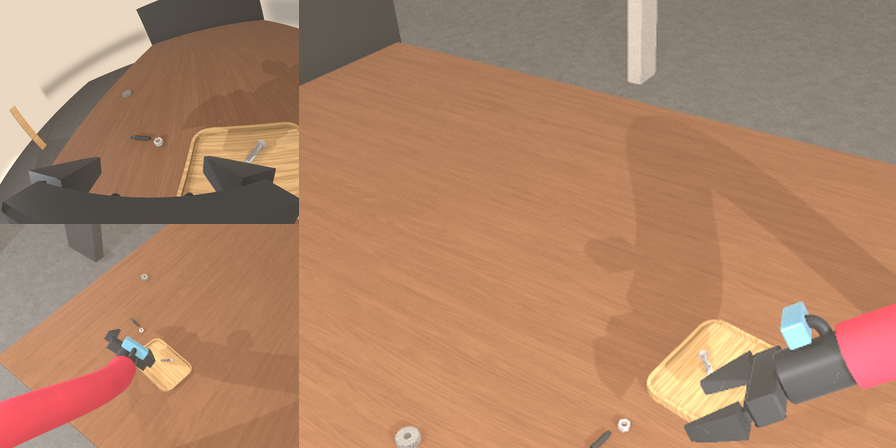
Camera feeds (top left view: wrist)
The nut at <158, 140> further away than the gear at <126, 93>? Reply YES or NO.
NO
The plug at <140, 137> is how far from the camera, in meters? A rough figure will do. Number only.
0.24
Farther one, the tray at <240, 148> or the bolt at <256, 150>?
tray
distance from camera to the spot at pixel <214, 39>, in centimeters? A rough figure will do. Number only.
63
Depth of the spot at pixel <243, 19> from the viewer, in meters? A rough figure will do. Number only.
0.85
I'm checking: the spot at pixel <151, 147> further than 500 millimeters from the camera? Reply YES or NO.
NO
